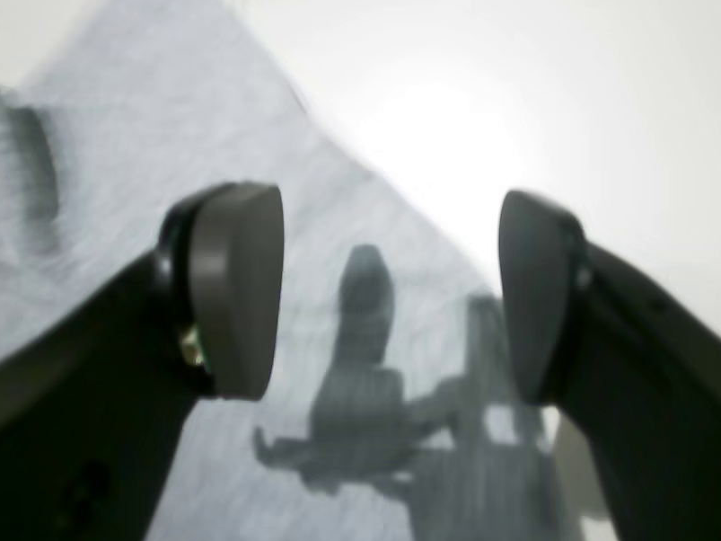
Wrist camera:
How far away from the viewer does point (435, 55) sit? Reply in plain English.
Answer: I'd say 8.1 inches.
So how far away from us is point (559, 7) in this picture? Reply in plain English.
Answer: Somewhere near 7.7 inches.
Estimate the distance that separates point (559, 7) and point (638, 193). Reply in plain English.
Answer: That's roughly 3.2 inches.
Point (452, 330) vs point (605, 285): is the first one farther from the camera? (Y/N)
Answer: Y
